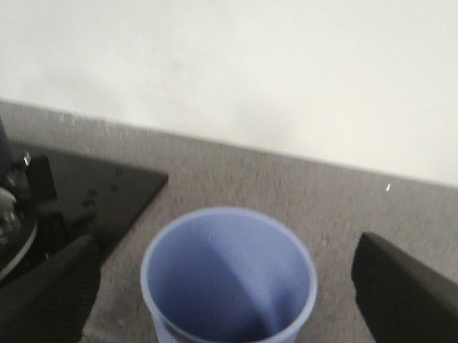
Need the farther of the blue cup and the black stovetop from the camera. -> black stovetop
